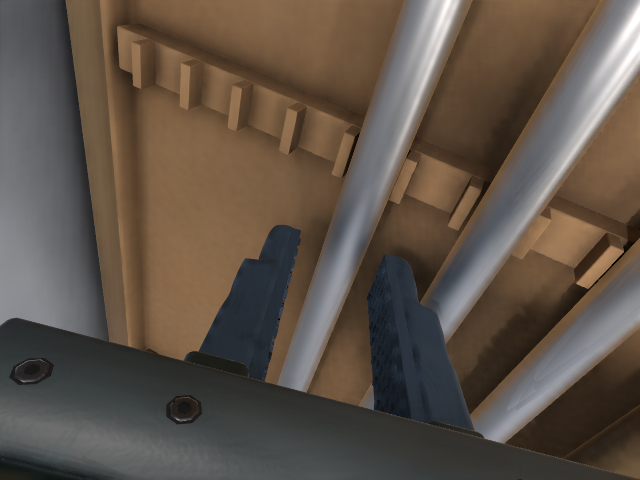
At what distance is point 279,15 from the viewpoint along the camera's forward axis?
139 mm

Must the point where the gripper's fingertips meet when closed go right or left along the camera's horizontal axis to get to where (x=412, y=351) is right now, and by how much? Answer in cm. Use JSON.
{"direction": "right", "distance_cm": 1.7}

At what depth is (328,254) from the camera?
14.9cm

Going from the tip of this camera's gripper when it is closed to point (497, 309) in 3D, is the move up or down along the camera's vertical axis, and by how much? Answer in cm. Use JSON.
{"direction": "down", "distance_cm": 1.9}

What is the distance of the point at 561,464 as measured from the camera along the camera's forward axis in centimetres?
6.6

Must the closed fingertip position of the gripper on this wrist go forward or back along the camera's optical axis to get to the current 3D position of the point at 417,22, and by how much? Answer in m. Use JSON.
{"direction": "back", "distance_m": 0.053}

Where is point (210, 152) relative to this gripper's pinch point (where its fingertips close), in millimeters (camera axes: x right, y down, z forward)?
(-54, -48, 29)

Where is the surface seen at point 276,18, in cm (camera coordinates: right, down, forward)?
(-1.5, -7.6, 14.0)

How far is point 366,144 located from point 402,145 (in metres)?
0.01

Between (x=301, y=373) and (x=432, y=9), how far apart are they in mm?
156

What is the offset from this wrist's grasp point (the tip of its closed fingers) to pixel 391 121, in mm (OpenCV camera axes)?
(14, -42, -38)

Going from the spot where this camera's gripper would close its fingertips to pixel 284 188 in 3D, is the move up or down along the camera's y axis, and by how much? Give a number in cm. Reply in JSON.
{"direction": "up", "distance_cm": 3.1}

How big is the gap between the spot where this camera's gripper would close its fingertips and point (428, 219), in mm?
40

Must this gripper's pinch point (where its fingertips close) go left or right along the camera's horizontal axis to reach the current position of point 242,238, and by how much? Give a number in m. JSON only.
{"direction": "left", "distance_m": 0.044}

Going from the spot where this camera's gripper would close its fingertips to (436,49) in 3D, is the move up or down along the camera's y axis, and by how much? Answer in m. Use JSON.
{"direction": "up", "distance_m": 0.057}

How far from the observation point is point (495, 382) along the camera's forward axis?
184 millimetres

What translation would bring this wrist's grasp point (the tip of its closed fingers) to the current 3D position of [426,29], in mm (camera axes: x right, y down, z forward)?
(20, -60, -53)

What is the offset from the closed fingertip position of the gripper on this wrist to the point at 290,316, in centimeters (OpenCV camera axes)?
(-2.1, 3.2, 6.5)

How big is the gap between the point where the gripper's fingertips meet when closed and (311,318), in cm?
3.1
